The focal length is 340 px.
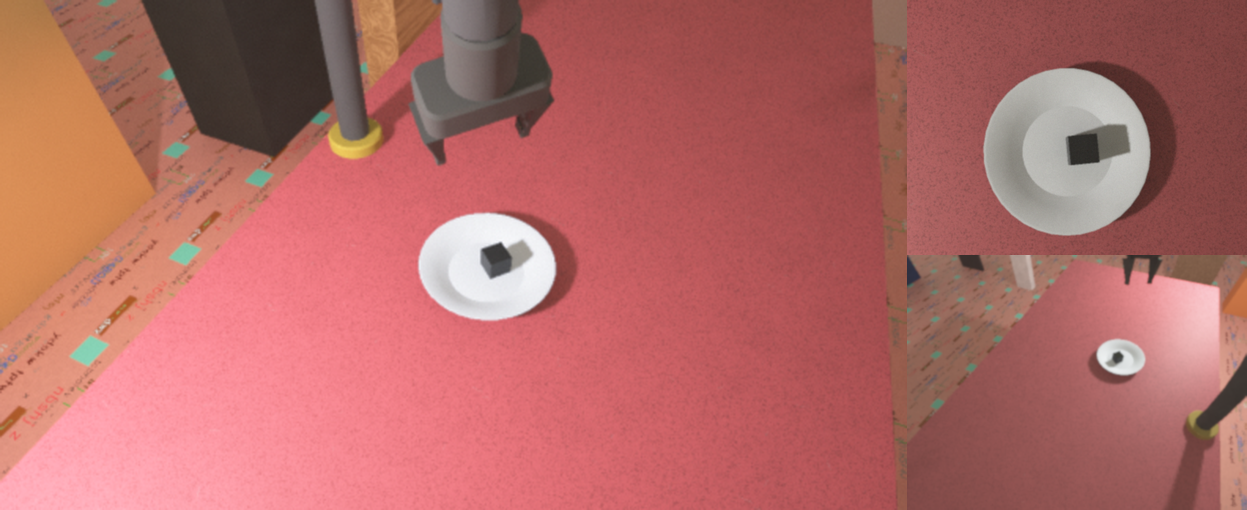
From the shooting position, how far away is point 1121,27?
41.3cm

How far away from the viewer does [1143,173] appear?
0.379 metres

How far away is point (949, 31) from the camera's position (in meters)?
0.390

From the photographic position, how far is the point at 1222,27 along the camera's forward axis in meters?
0.429

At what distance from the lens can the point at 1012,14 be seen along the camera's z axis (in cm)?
40.0

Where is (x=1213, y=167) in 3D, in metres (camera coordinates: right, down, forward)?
(0.167, 0.049, 0.411)

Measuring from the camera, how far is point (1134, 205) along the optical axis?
1.299ft

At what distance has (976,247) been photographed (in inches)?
14.66

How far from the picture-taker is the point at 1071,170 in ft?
1.271

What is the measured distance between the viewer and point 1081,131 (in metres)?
0.393
